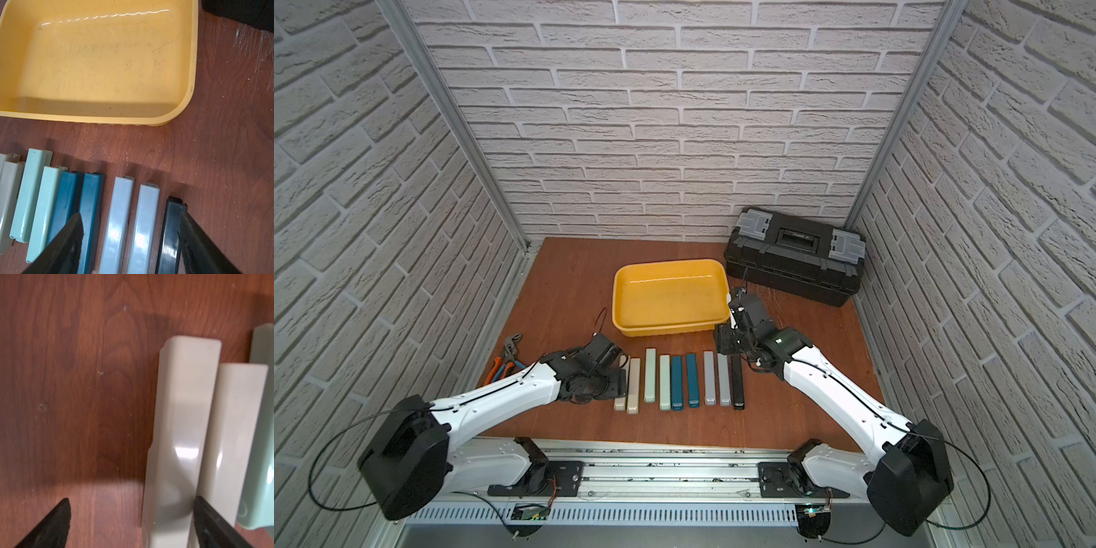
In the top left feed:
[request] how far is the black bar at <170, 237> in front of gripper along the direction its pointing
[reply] Around 56 mm forward.
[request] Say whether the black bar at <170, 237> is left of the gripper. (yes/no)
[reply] no
